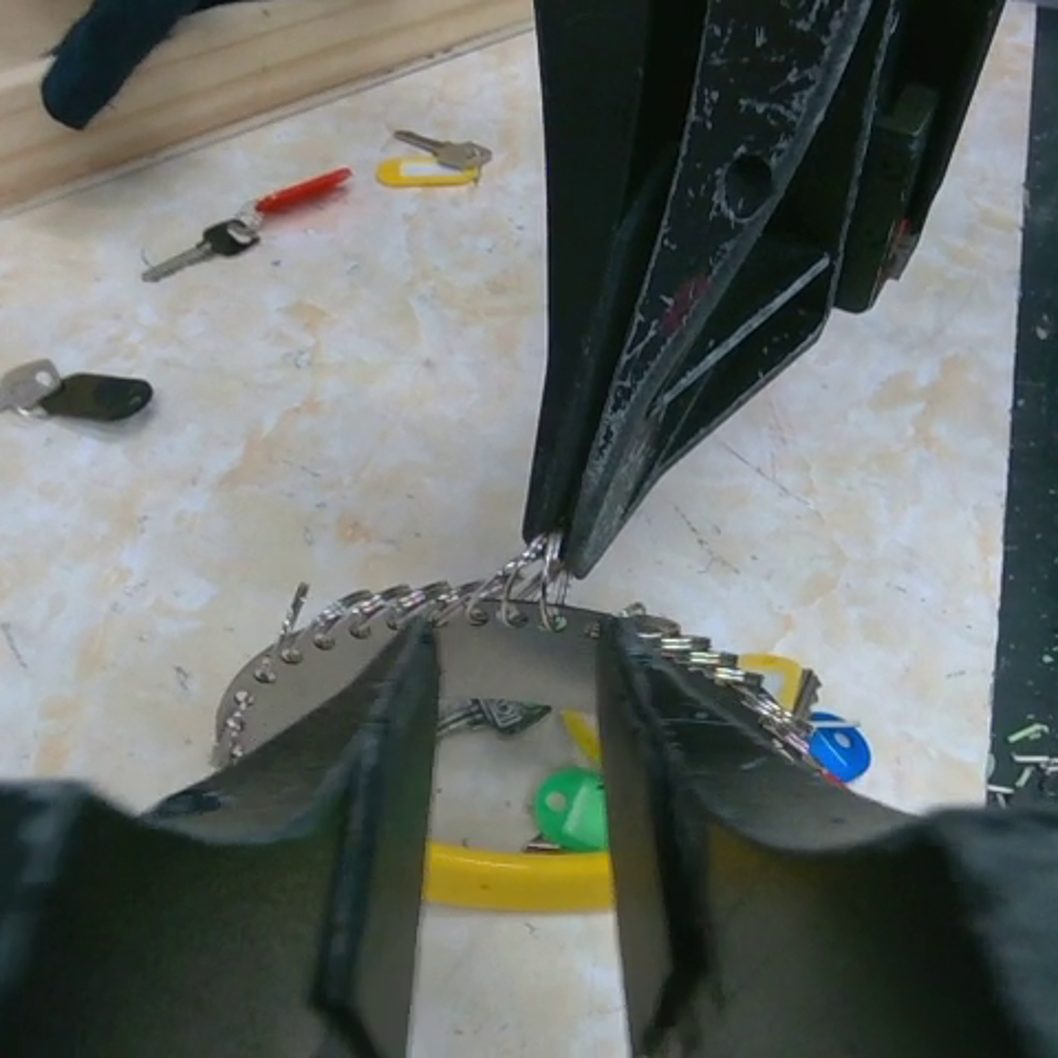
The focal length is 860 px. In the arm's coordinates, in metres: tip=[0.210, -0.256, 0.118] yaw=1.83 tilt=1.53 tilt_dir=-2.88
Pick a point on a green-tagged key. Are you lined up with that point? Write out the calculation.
Green-tagged key: at (574, 825)
Spot straight below the gripper: (537, 839)
Offset right in the picture ~ 0.009 m
Offset up in the picture ~ 0.003 m
Picture right, in the arm's axes = (cos(yaw), sin(yaw)) = (cos(1.83), sin(1.83)) = (-0.256, 0.967)
Picture up, in the arm's axes = (-sin(yaw), cos(yaw)) = (-0.967, -0.256)
Move = offset right * picture right + offset up * picture up = 0.009 * (-0.256, 0.967) + 0.003 * (-0.967, -0.256) = (-0.005, 0.008) m
Goal = tip + move = (0.210, -0.256) + (-0.005, 0.008) = (0.205, -0.248) m
Length of the move = sqrt((-0.005)**2 + 0.008**2) = 0.009 m
Lined up (within 0.02 m)? 0.009 < 0.02, so yes
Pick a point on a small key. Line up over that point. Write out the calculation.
Small key: at (20, 391)
Spot straight below the gripper: (537, 839)
Offset right in the picture ~ -0.194 m
Offset up in the picture ~ 0.163 m
Picture right, in the arm's axes = (cos(yaw), sin(yaw)) = (cos(1.83), sin(1.83)) = (-0.256, 0.967)
Picture up, in the arm's axes = (-sin(yaw), cos(yaw)) = (-0.967, -0.256)
Move = offset right * picture right + offset up * picture up = -0.194 * (-0.256, 0.967) + 0.163 * (-0.967, -0.256) = (-0.108, -0.229) m
Goal = tip + move = (0.210, -0.256) + (-0.108, -0.229) = (0.102, -0.485) m
Length of the move = sqrt((-0.108)**2 + (-0.229)**2) = 0.253 m
Lined up already (within 0.02 m)? 0.253 >= 0.02, so no
